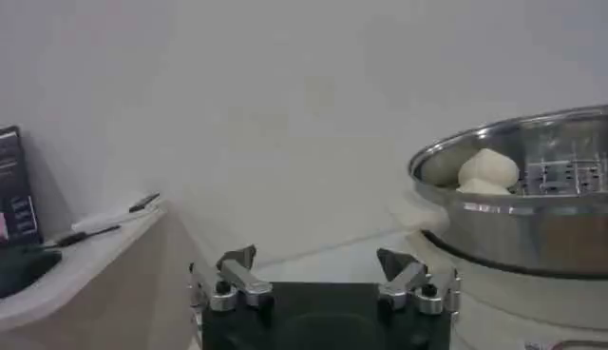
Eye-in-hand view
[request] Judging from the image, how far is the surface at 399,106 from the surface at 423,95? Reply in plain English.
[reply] The distance of the surface at 399,106 from the surface at 423,95 is about 5.1 cm.
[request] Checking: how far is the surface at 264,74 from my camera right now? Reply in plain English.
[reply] In camera coordinates, the surface at 264,74 has a depth of 62.7 cm.
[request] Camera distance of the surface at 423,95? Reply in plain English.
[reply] The estimated depth of the surface at 423,95 from the camera is 62.6 cm.
